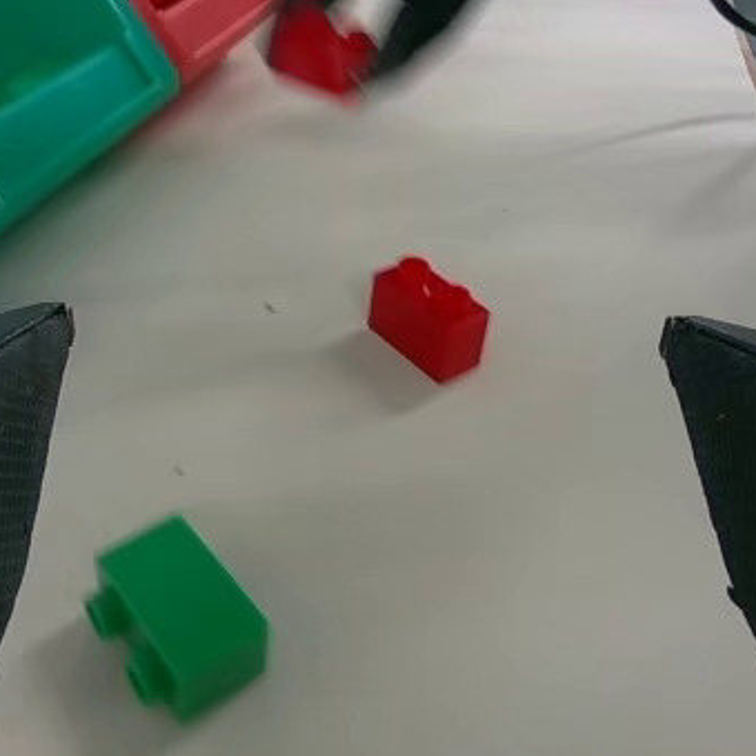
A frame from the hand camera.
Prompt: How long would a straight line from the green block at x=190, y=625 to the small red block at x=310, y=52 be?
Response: Approx. 223 millimetres

